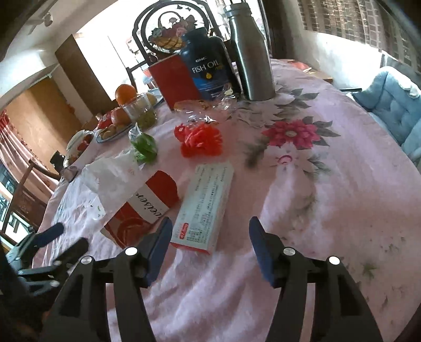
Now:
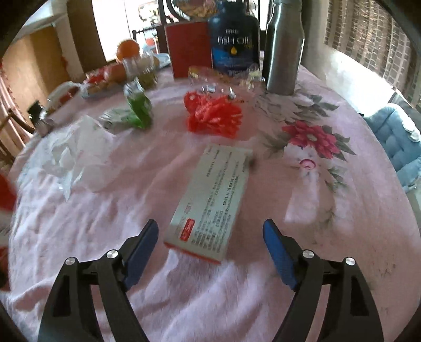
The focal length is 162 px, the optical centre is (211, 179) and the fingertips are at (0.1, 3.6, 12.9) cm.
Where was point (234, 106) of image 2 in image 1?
[213, 129]
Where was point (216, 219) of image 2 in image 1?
[202, 220]
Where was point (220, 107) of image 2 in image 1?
[200, 134]
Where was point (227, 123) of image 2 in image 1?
[210, 144]
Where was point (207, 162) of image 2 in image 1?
[196, 180]
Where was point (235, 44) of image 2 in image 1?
[208, 69]
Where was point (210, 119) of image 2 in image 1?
[196, 145]
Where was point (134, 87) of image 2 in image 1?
[135, 131]
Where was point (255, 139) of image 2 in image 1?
[237, 150]
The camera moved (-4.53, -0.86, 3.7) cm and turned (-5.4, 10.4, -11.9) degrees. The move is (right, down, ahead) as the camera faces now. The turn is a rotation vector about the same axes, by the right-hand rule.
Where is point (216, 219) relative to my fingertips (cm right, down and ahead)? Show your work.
Same point in image 1: (202, 220)
Lens distortion: small
With the camera's turn undone = (202, 220) rotated by (5.4, -10.4, 11.9) degrees = (166, 199)
Shift in x = 166 - 216 = -50 px
Pixels from centre = 166 - 211 = -45 px
Depth = (focal length * move right - pixels from centre * move ahead) / shift = (162 * (-4.53) - (-45) * 3.7) / (-50) = (-733.86 - (-166.5)) / (-50) = -567.36 / (-50) = 11.3 cm
Right of the camera = (x - centre x) * depth / focal length = (216 - 211) * 11.3 / 162 = 0.3 cm
Down from the camera = (y - centre y) * depth / focal length = (219 - 179) * 11.3 / 162 = 2.8 cm
Offset = (right, down, depth) - fingertips = (0.3, 2.8, 11.3) - (0.1, 3.6, 12.9) = (0.2, -0.8, -1.6) cm
Between the fingers? maybe
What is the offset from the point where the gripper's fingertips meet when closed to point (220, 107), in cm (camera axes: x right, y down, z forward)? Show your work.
Same point in image 1: (200, 134)
Lens distortion: small
With the camera's turn undone = (200, 134) rotated by (5.4, -10.4, 11.9) degrees = (181, 111)
Shift in x = 181 - 220 = -39 px
Pixels from centre = 181 - 211 = -30 px
Depth = (focal length * move right - pixels from centre * move ahead) / shift = (162 * (-4.53) - (-30) * 3.7) / (-39) = (-733.86 - (-111)) / (-39) = -622.86 / (-39) = 16.0 cm
Right of the camera: about 1.0 cm
Down from the camera: about -7.6 cm
Offset = (right, down, depth) - fingertips = (1.0, -7.6, 16.0) - (0.1, 3.6, 12.9) = (0.9, -11.2, 3.1) cm
Between the fingers? no
